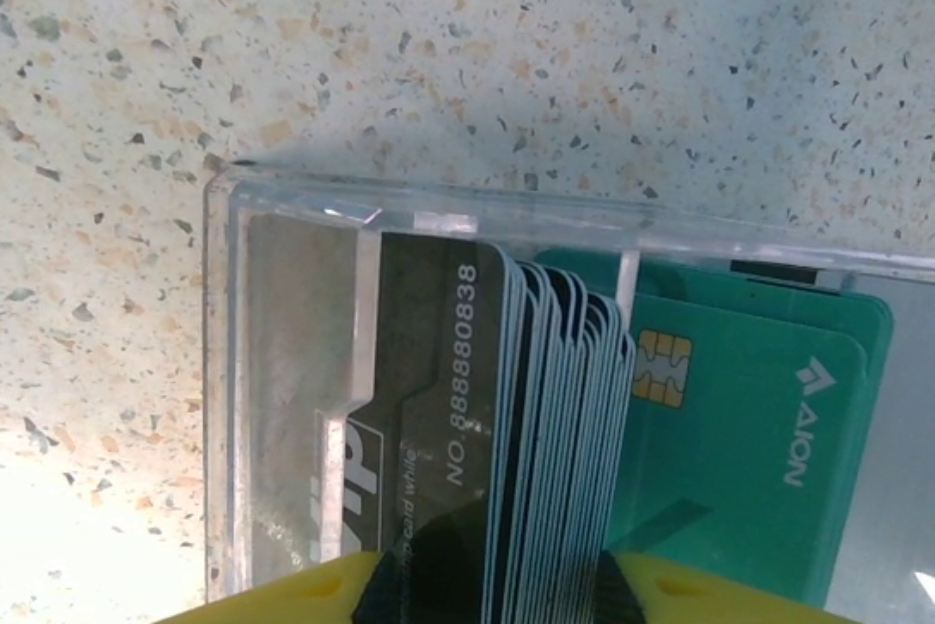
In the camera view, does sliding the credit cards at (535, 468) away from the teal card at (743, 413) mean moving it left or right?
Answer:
left
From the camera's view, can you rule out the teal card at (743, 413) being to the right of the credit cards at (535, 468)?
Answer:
no
